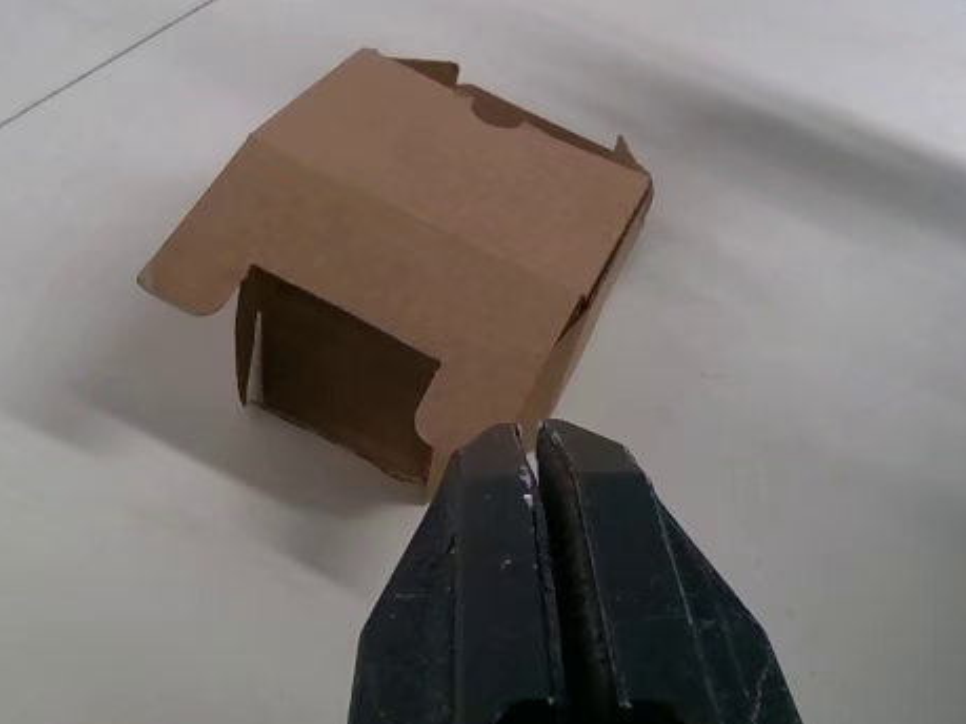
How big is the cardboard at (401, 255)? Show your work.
Actual size ≈ 10.7 cm
Opposite edges: (224, 168), (581, 344)
Size in pixels = √((581 − 224)² + (344 − 168)²) = 398 px
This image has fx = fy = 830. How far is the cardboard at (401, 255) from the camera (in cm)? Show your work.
Depth = focal length × actual size / size in pixels = 830 × 10.7 / 398 = 22.3 cm
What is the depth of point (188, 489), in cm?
23.1
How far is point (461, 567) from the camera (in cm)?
6.6
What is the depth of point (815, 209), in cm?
39.0
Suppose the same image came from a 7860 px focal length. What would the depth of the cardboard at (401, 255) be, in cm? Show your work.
Depth = focal length × actual size / size in pixels = 7860 × 10.7 / 398 = 211.3 cm
